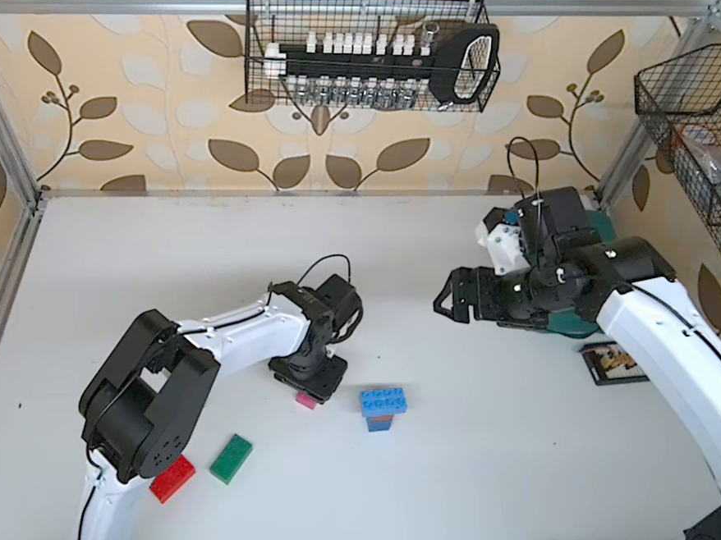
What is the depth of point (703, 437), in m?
0.47
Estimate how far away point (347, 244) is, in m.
0.98
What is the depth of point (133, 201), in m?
1.22
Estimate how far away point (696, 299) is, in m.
1.01
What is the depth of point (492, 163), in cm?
120.2
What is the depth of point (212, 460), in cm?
87.9
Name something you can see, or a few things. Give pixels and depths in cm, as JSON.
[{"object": "dark green lego brick", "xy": [233, 452], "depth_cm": 87.8}, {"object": "black socket tool set", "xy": [443, 63], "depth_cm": 84.8}, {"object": "back wire basket", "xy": [283, 6], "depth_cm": 92.6}]
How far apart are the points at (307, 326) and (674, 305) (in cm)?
35.4
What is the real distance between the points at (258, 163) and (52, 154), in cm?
40.8
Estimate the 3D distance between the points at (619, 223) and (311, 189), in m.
0.63
